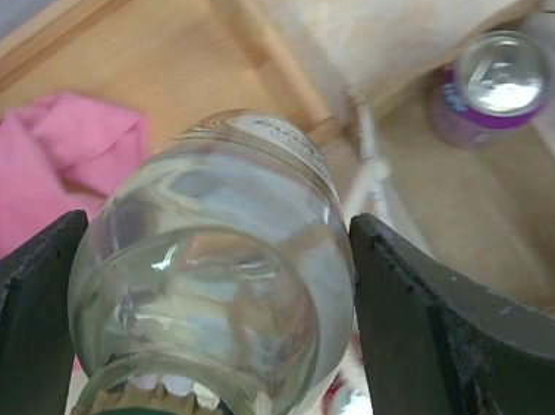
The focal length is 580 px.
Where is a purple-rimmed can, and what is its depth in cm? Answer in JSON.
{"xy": [492, 91], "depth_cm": 35.3}
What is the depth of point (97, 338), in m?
0.104
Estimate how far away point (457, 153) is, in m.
0.457
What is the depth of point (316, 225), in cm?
12.2
